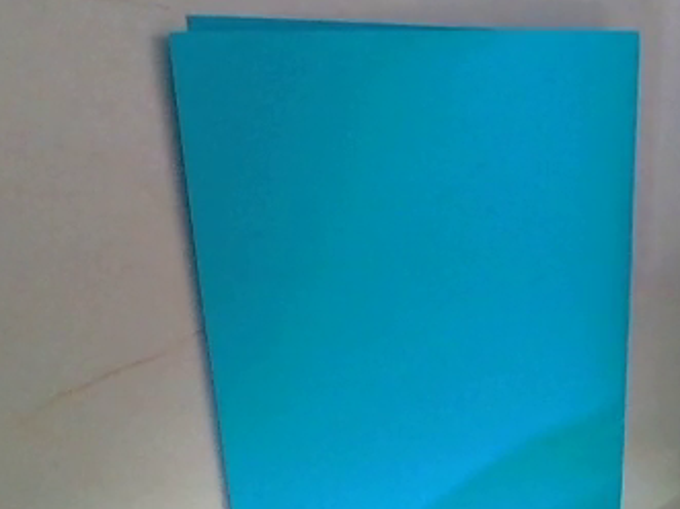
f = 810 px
1. How far off is the sheet at (416, 308) from whoever took this picture in cm? Use a full sentence.
The camera's distance to the sheet at (416, 308) comes out to 13.8 centimeters.
2. Say how much deeper pixel (405, 499) sits than pixel (109, 425). I need it in cm. Use a full sentence.
Pixel (405, 499) is more remote from the camera than pixel (109, 425) by 3.5 centimeters.
3. Estimate how far from the lens pixel (543, 446) is. I need it in cm. Use a full sentence.
The distance from the camera to pixel (543, 446) is 16.6 centimeters.
